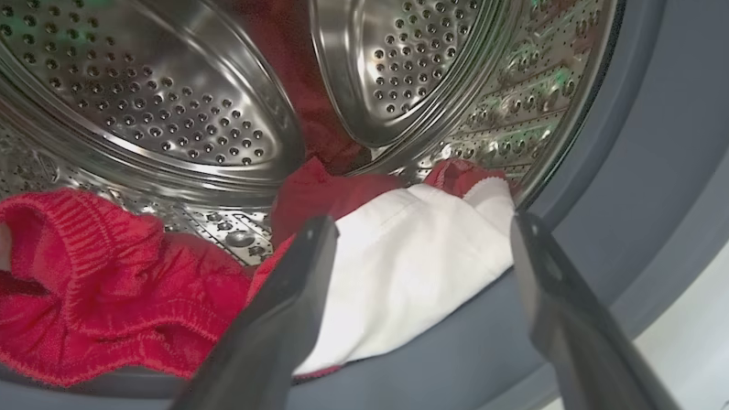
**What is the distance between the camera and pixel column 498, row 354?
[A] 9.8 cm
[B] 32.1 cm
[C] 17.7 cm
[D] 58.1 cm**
C

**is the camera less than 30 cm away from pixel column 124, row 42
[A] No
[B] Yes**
A

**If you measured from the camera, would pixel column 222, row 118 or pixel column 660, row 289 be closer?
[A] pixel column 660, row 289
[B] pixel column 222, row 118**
A

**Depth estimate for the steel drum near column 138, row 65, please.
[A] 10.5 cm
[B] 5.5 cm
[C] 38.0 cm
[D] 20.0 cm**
C

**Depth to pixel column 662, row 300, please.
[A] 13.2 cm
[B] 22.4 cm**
A

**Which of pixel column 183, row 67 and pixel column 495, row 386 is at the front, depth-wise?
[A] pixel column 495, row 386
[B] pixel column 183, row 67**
A

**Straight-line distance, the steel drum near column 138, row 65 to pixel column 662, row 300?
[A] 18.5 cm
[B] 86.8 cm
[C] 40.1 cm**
C

